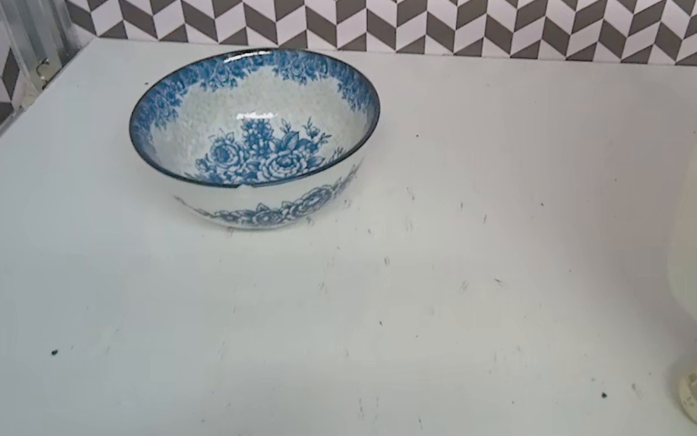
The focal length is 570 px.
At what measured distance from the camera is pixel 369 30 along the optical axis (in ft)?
1.524

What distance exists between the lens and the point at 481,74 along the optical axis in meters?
0.408

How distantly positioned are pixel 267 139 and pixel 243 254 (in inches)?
2.74

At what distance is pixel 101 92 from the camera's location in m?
0.404

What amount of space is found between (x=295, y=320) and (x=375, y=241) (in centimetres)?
5.8

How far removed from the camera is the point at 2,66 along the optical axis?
461 millimetres

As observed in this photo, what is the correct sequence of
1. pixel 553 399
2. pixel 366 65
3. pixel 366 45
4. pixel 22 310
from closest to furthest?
pixel 553 399
pixel 22 310
pixel 366 65
pixel 366 45

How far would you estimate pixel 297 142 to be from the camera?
1.066 ft

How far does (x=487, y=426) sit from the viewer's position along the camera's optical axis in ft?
0.752

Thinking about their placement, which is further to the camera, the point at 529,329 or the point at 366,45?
the point at 366,45

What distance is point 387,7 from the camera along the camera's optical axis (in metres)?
0.451

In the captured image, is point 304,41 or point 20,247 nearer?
point 20,247

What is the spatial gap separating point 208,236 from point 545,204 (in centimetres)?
18.4

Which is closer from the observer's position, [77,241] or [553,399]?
[553,399]

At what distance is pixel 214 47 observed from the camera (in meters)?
0.448

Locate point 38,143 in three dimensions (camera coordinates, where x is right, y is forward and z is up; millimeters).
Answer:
(-186, 365, 44)

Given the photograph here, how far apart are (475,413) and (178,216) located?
178 millimetres

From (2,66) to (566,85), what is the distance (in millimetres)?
435

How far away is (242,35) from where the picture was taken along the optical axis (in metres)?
0.480

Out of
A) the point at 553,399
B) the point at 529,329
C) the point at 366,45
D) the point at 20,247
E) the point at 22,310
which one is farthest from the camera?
the point at 366,45

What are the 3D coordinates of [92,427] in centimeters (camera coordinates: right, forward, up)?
(-9.6, 24.0, -7.3)

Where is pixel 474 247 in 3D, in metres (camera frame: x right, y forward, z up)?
(0.067, 0.292, -0.013)

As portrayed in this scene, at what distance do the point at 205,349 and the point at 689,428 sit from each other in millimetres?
200
